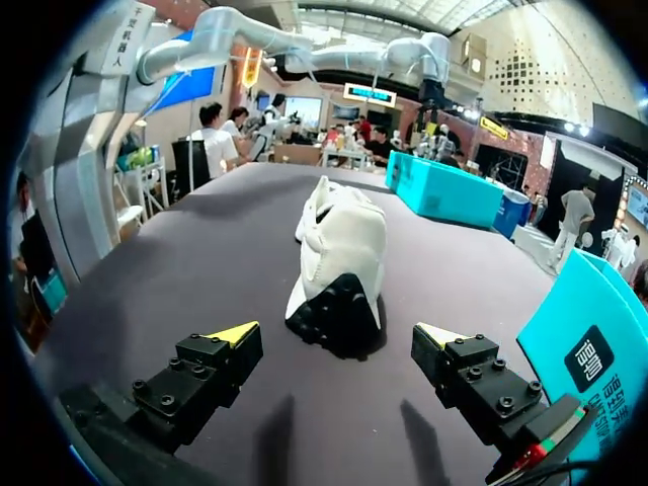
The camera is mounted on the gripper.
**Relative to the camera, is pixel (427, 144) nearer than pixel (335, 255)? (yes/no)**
no

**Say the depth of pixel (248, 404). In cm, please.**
11.6 cm

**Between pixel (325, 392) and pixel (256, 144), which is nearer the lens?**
pixel (325, 392)

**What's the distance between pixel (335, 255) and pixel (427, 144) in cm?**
538.6 cm

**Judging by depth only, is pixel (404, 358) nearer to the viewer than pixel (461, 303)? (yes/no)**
yes

